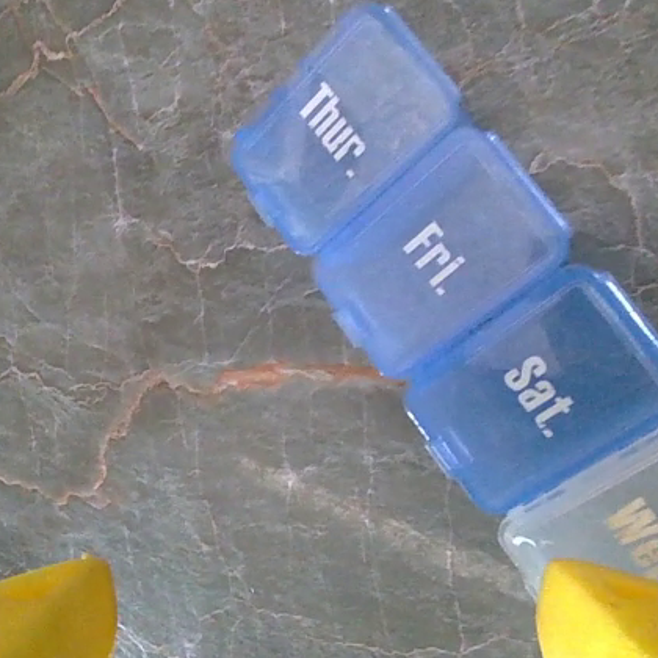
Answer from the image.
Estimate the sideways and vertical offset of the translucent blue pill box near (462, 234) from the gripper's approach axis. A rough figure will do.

right: 0.02 metres / up: 0.05 metres

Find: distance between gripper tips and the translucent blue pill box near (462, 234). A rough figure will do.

about 0.06 metres

